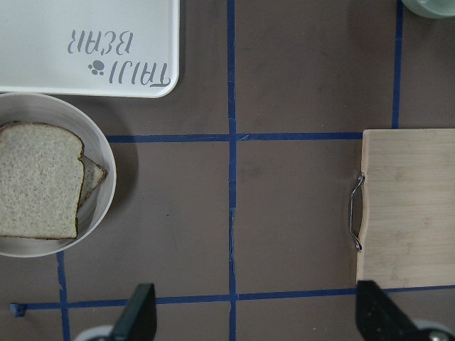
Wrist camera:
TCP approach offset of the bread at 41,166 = 251 millimetres.
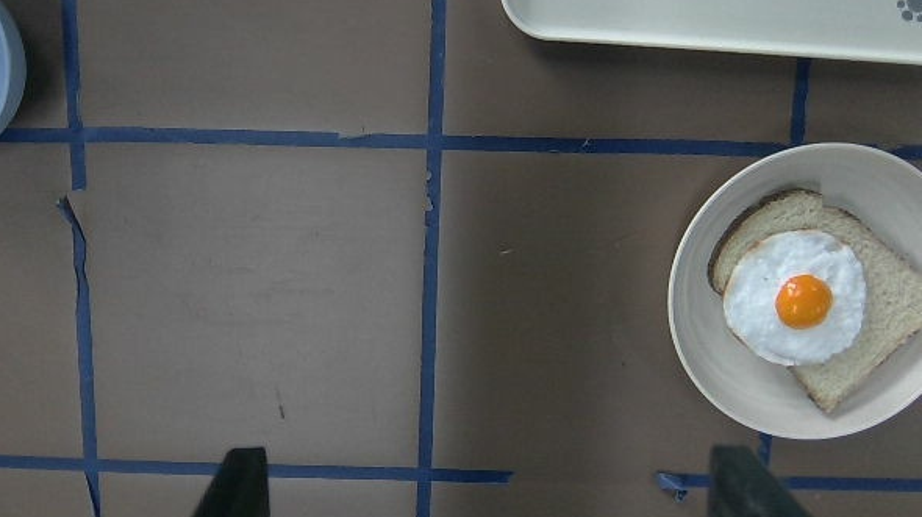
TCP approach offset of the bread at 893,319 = 315 millimetres.
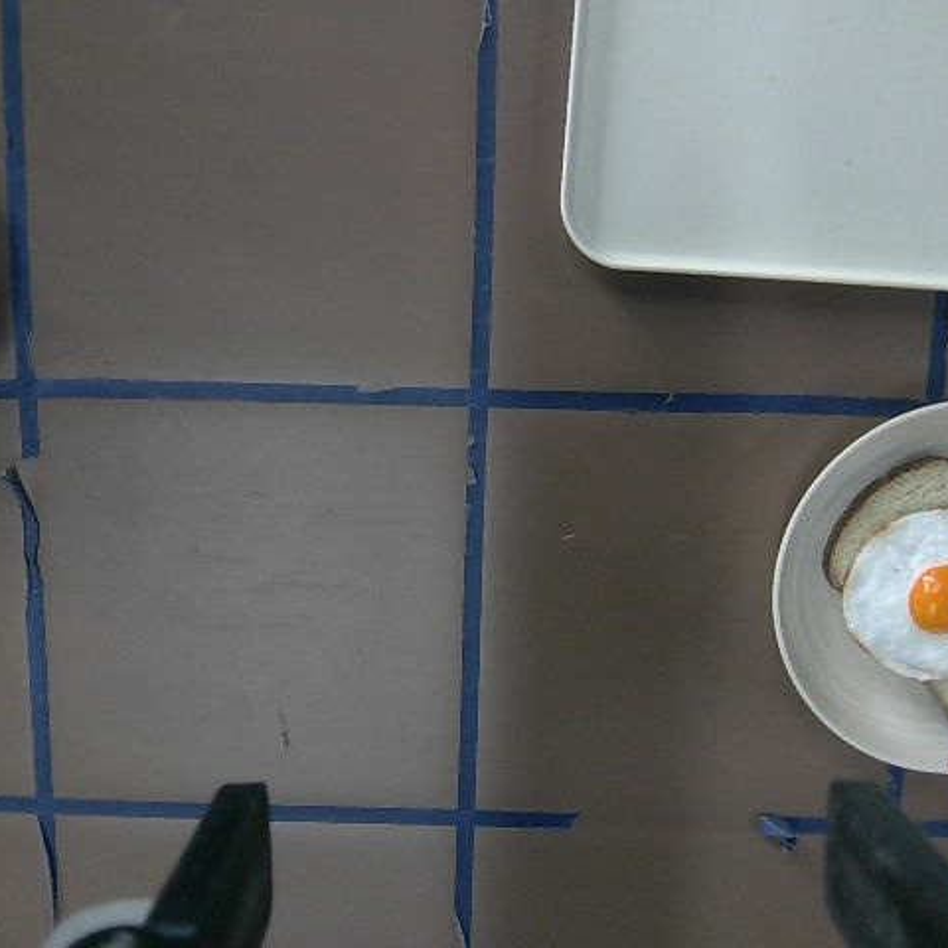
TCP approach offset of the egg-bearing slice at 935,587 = 305 millimetres.
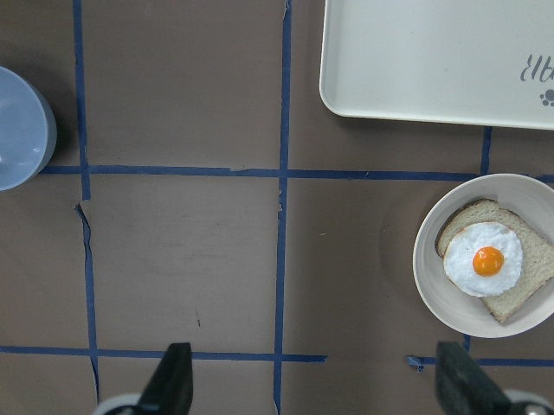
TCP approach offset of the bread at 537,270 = 315 millimetres.
